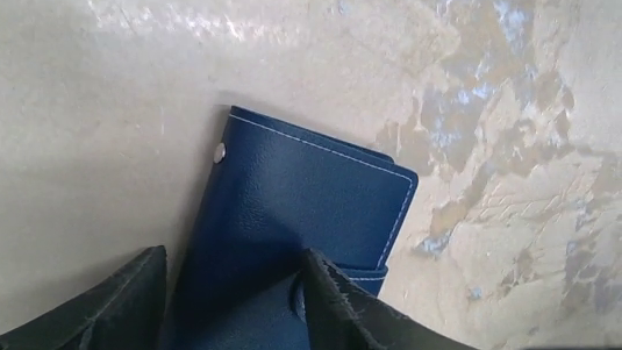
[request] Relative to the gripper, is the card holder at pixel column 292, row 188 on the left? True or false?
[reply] False
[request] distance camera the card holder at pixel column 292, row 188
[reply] Approximately 149 millimetres.
